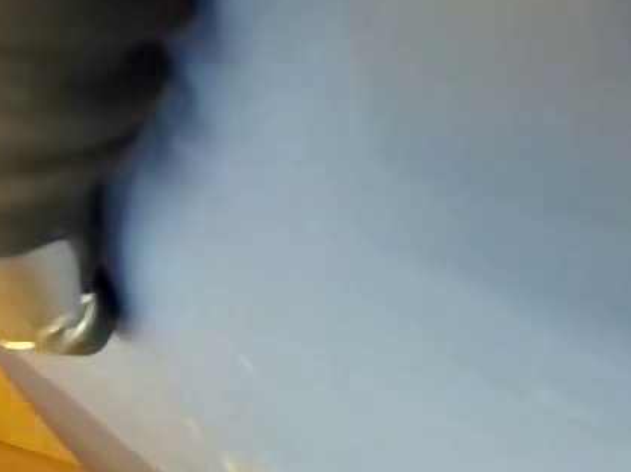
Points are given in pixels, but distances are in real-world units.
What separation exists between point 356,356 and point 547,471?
30mm

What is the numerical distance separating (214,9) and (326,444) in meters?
0.074

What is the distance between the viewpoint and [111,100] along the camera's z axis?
0.070m

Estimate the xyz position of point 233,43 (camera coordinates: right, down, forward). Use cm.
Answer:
(-1.1, -2.6, 6.3)

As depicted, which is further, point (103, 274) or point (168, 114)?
point (103, 274)

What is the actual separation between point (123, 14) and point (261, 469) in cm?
9.2

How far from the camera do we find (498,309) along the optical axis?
5.3 cm

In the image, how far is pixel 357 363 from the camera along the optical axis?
0.072m

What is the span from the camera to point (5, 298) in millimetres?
94

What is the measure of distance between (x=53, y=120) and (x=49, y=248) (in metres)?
0.031

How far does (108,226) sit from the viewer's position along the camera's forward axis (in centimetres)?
10.1

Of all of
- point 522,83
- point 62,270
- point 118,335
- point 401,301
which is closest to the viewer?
point 522,83

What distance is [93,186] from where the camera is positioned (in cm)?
8.5

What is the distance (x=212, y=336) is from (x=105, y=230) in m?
0.033

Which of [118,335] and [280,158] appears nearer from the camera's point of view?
[280,158]

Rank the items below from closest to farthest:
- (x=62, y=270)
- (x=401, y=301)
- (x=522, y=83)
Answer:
(x=522, y=83) → (x=401, y=301) → (x=62, y=270)

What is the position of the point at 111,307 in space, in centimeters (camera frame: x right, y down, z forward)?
(-4.8, 1.7, 11.0)

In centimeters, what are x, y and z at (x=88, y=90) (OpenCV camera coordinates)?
(-3.2, -2.0, 6.7)

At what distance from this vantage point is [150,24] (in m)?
0.063

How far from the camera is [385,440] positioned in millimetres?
75

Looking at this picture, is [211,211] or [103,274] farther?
[103,274]

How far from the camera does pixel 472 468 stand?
0.066 m

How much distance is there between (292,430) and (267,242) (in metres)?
0.040
